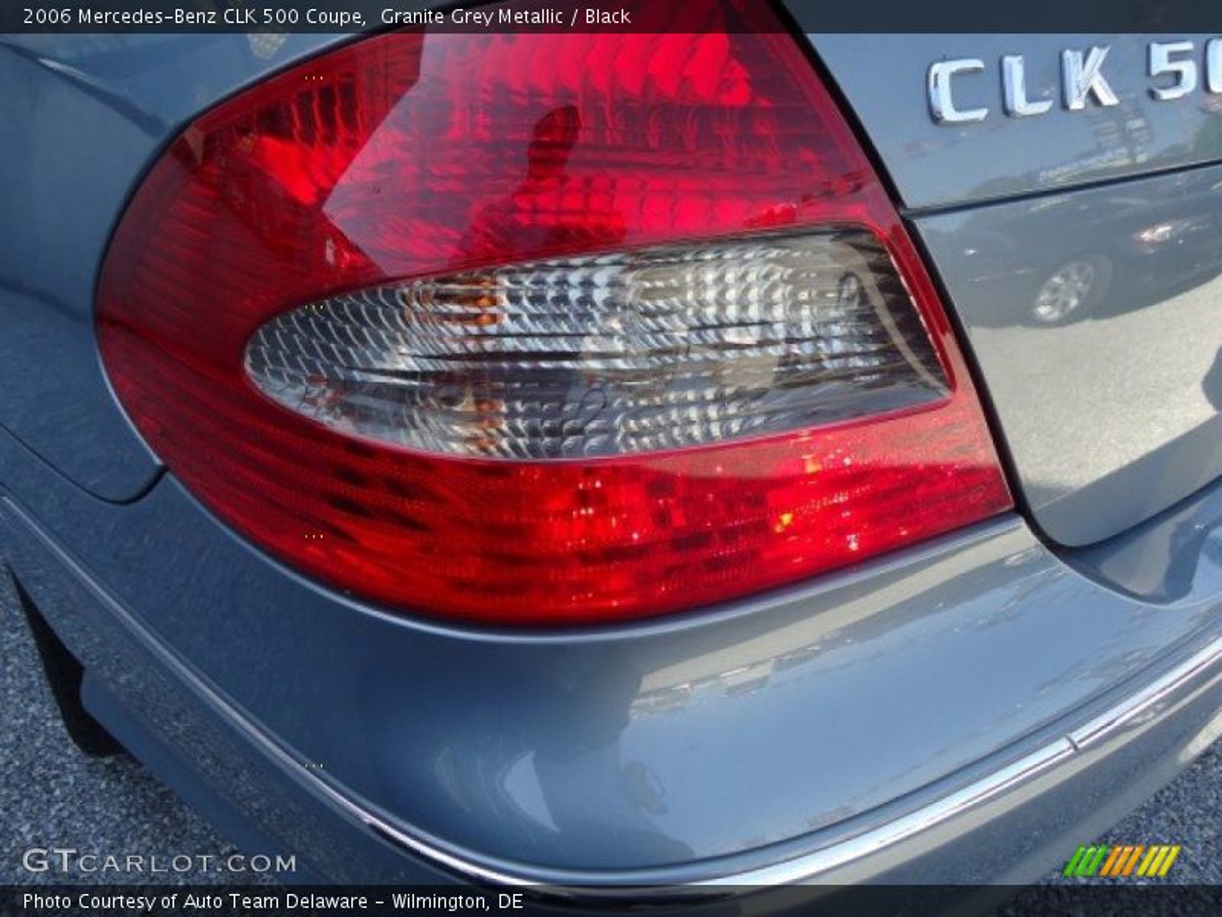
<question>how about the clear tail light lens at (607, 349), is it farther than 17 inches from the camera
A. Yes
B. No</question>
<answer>A</answer>
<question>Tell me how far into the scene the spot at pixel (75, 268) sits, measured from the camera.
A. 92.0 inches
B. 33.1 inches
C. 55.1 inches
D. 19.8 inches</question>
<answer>B</answer>
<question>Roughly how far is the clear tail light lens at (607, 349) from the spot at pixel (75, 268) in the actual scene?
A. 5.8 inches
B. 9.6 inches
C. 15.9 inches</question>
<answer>B</answer>
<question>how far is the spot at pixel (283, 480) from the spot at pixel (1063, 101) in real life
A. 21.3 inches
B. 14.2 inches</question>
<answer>B</answer>
